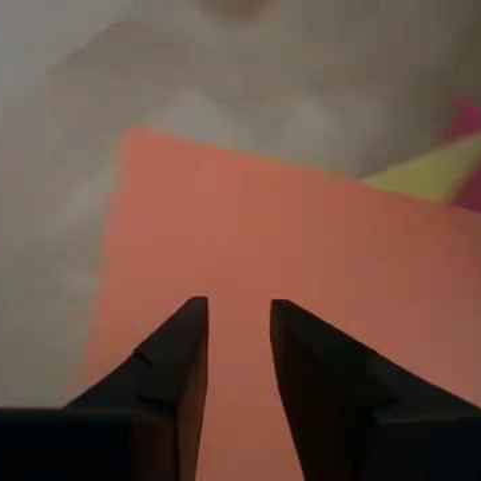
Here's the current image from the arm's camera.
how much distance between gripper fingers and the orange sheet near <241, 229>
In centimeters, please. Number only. 7.6
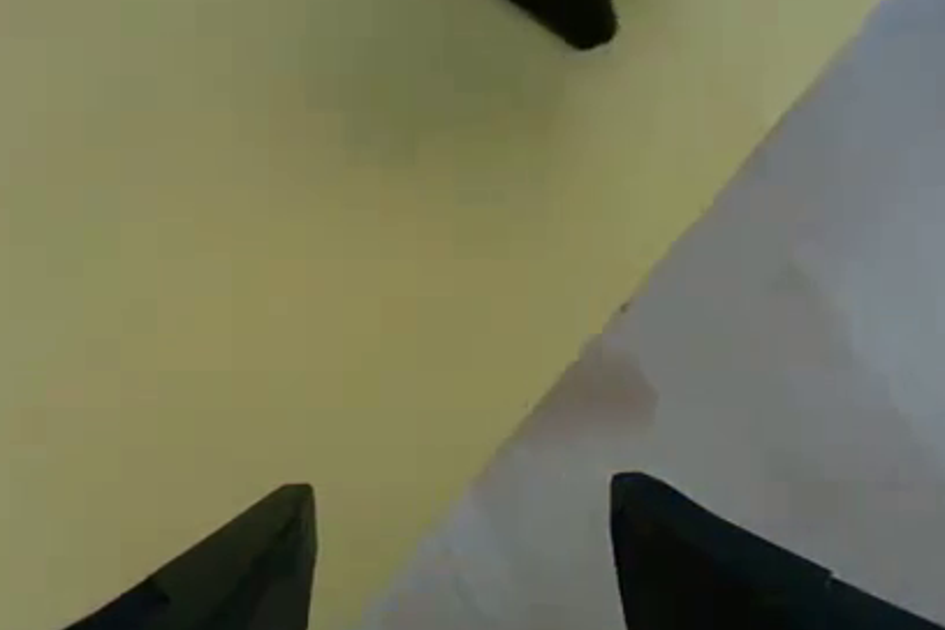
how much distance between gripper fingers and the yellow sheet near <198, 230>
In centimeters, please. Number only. 11.3
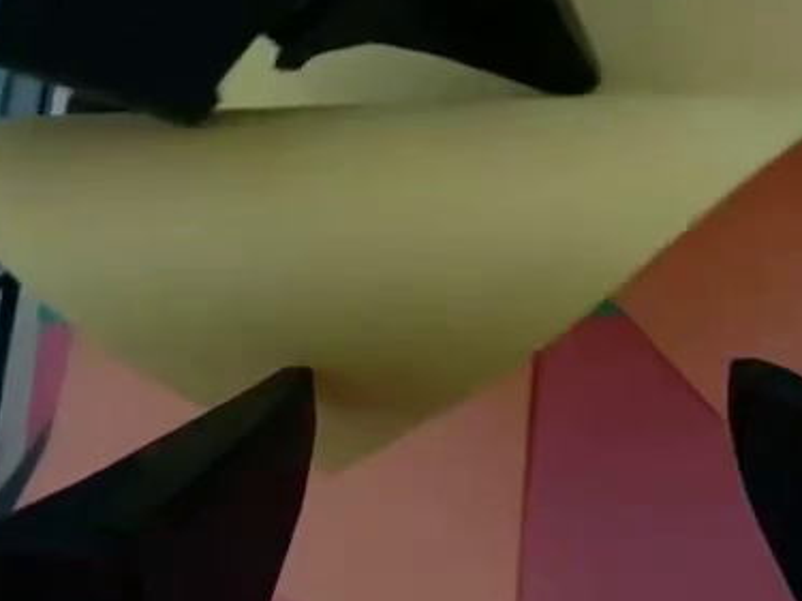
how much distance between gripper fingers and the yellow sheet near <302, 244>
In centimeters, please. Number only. 4.2
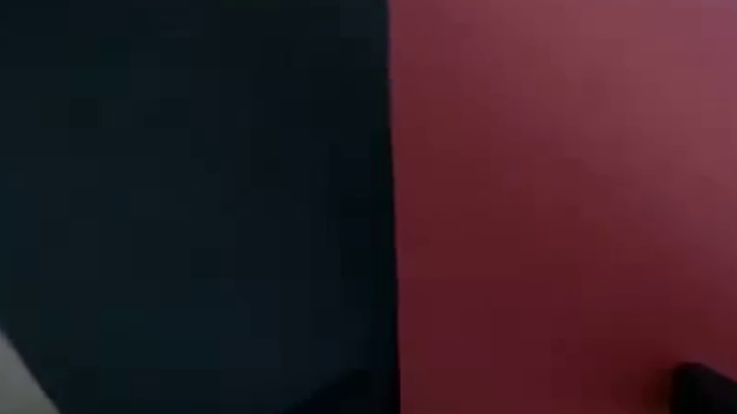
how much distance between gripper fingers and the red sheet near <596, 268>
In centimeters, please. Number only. 2.7
